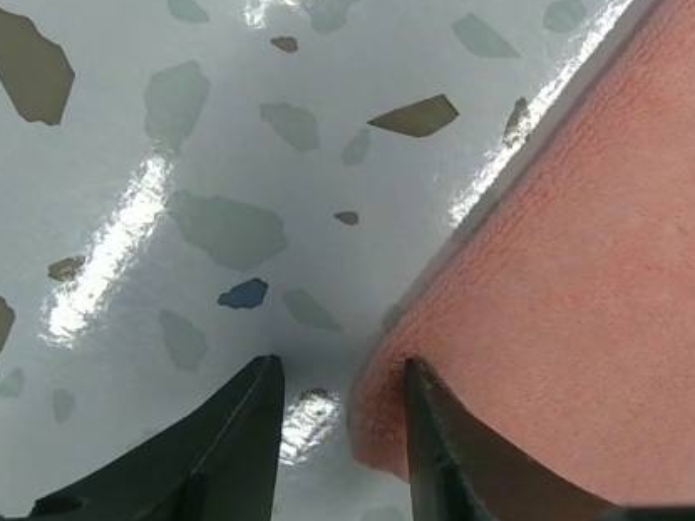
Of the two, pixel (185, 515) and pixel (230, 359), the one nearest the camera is pixel (185, 515).
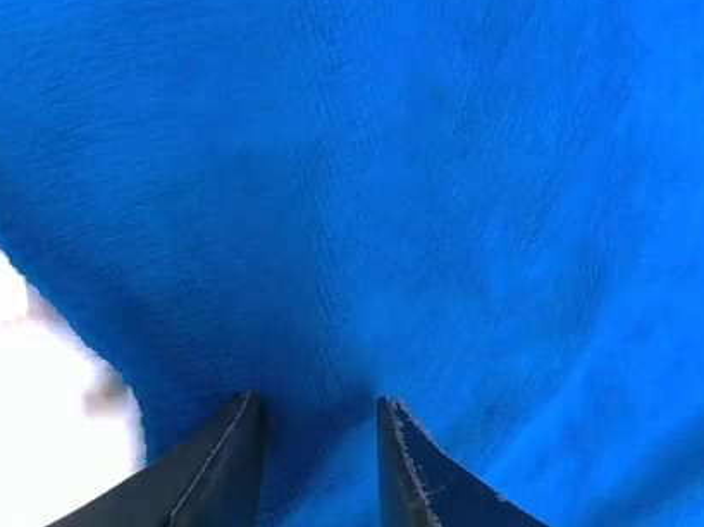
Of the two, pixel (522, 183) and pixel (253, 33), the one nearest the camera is pixel (253, 33).
